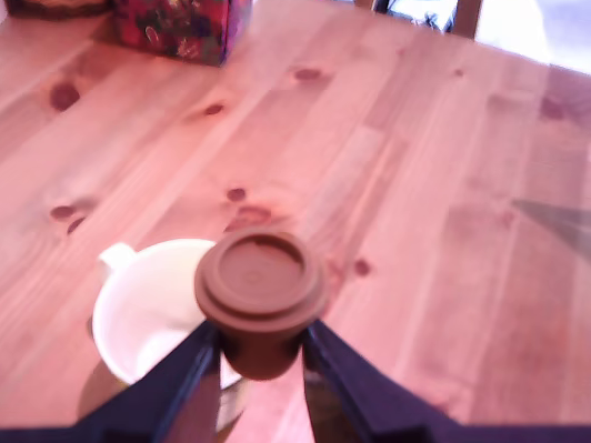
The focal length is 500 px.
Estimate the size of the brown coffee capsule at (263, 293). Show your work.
True span ≈ 3.4 cm
Endpoints: (232, 233), (296, 354)
Span in pixels = √((296 − 232)² + (354 − 233)²) = 137 px
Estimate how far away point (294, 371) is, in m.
0.30
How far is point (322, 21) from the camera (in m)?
0.56
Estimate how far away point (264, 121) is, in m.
0.44
